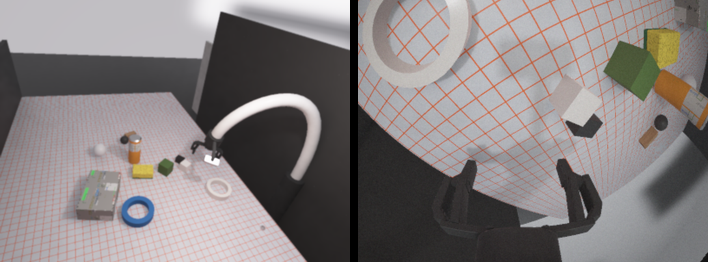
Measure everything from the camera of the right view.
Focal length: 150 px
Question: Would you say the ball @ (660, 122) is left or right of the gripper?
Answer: right

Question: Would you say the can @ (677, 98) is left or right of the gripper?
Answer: right

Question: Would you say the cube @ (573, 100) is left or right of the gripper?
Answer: right

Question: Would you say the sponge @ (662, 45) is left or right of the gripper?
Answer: right

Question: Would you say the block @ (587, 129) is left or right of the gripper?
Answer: right

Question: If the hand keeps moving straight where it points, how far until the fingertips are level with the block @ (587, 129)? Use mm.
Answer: 33

